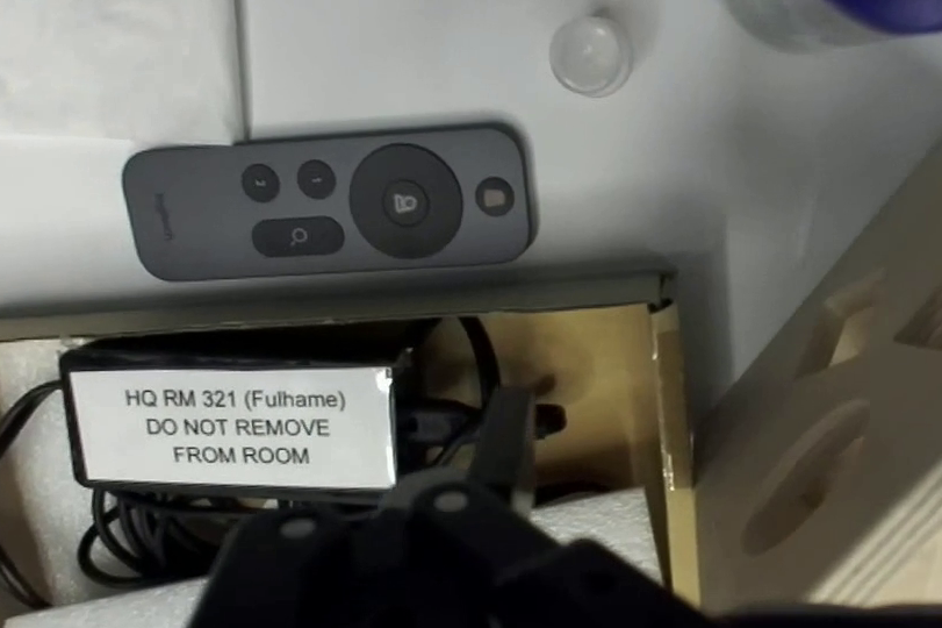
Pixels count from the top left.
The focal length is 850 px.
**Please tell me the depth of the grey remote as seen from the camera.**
roughly 289 mm

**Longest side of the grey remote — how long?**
roughly 141 mm

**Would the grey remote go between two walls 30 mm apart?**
no

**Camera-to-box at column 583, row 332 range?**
roughly 300 mm

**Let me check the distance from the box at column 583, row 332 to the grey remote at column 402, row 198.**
roughly 77 mm

